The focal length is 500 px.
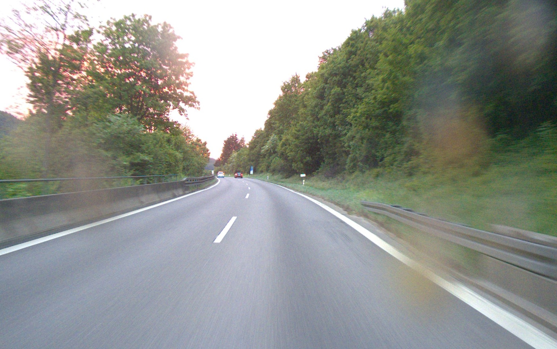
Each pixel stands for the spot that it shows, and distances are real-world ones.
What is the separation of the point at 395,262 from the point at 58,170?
26.1 m

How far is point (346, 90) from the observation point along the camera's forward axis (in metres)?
52.0

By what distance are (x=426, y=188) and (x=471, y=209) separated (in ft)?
23.6

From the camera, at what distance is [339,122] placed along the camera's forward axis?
52163 millimetres

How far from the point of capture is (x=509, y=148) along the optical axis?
2230 centimetres

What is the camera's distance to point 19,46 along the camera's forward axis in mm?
29148

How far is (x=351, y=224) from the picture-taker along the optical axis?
15.5 m

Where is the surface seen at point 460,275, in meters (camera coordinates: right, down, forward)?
(2.81, 1.47, 7.62)

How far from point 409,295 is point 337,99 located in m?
47.6

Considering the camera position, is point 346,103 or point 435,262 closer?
point 435,262

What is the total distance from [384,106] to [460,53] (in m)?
11.3

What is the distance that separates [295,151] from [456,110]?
142ft

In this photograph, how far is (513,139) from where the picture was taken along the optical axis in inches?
956

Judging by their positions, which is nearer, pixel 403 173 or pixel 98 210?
pixel 98 210

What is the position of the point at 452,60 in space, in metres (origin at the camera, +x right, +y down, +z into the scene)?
(8.40, -5.21, 23.79)

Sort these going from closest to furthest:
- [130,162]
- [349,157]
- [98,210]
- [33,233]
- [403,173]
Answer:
[33,233] < [98,210] < [403,173] < [130,162] < [349,157]

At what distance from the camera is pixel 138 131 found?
120ft

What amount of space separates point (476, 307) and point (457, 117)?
21086 mm

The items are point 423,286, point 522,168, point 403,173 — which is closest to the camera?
point 423,286

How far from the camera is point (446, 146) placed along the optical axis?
1000 inches

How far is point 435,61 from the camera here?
2721 cm

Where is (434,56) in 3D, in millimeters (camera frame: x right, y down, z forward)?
(8967, -6410, 28311)

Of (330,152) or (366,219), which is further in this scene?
(330,152)
